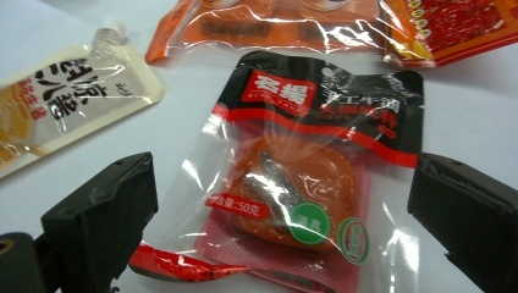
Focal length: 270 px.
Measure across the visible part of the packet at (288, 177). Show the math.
True size: about 10.2 cm
Edges: (200, 136), (367, 214)
Size in pixels = sqrt((367 - 200)^2 + (214 - 136)^2) = 184 px
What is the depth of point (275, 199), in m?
0.115
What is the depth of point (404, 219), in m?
0.133
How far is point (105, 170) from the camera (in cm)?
7.7
